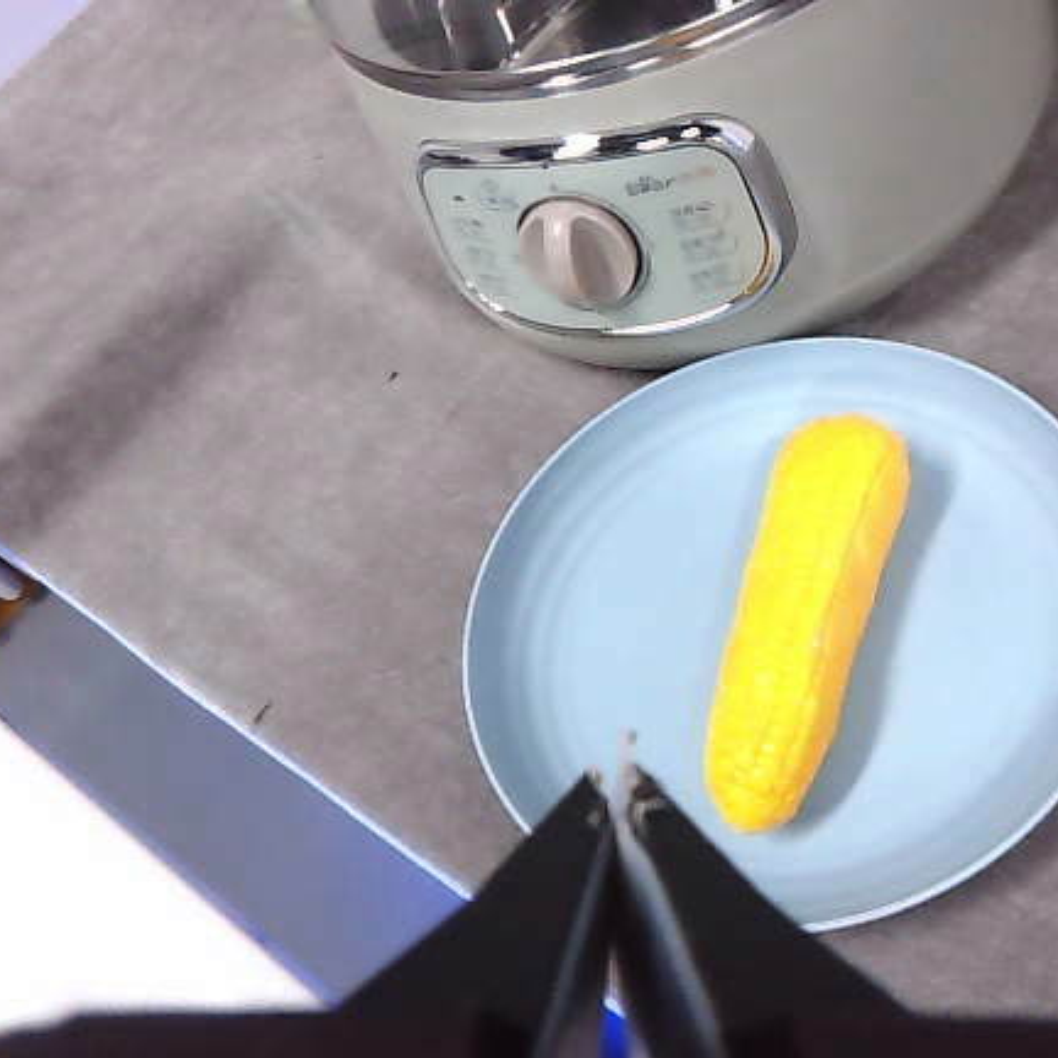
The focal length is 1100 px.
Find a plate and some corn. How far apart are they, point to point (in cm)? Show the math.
Plate: pixel (993, 662), depth ≈ 32.0 cm
Corn: pixel (833, 503), depth ≈ 32.3 cm
Gap in the image plane ≈ 6.5 cm
Depth gap = 32.3 - 32.0 = 0.3 cm
Straight-line distance = sqrt(gap in the image plane^2 + depth gap^2) = sqrt(6.5^2 + 0.3^2) = 6.5 cm
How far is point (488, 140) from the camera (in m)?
0.336
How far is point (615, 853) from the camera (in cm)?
11.1
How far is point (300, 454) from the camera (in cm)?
46.7
